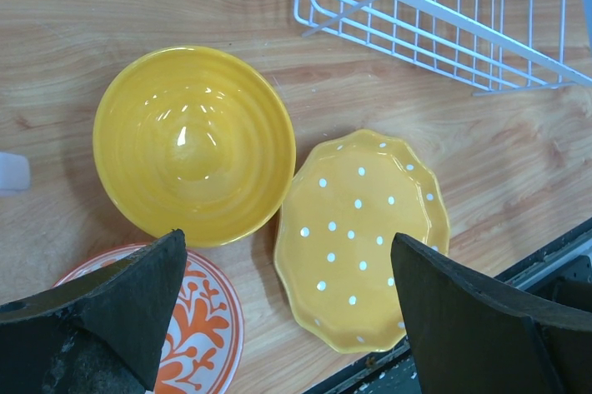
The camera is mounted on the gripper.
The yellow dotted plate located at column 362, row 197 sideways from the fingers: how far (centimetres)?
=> Around 6.5 centimetres to the right.
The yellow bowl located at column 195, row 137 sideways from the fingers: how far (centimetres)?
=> Around 6.6 centimetres to the left.
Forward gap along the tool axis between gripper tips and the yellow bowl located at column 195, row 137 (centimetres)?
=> 10.9 centimetres along the approach axis.
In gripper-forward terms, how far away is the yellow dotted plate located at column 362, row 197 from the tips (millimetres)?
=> Approx. 127 millimetres.
